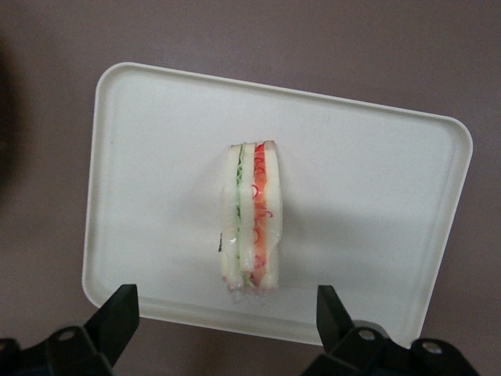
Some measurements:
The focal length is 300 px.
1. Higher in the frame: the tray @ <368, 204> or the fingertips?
The tray @ <368, 204>.
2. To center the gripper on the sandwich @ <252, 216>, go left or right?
Right.
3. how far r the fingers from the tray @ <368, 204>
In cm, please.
20.7cm.
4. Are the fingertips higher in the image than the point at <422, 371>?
Yes.
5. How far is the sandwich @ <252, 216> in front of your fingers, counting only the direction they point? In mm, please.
101mm.
